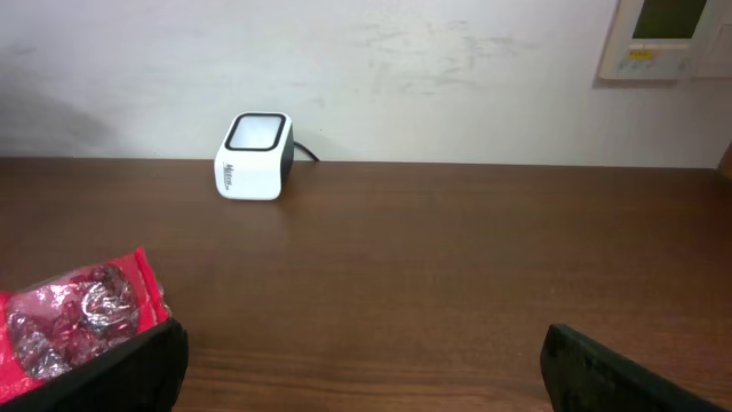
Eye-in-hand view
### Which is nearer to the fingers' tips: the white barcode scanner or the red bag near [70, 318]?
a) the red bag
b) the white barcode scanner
a) the red bag

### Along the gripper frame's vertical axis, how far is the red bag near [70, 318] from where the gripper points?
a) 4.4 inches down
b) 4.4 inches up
a) 4.4 inches down

